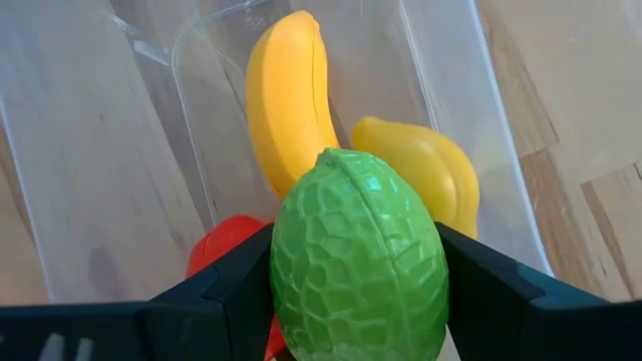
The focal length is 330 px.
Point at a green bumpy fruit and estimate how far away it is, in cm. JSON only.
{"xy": [359, 271], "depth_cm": 7.2}
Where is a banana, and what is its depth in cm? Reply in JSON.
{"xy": [288, 109], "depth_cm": 12.5}
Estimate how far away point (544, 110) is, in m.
0.148
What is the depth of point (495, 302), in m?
0.067
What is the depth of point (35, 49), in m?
0.176
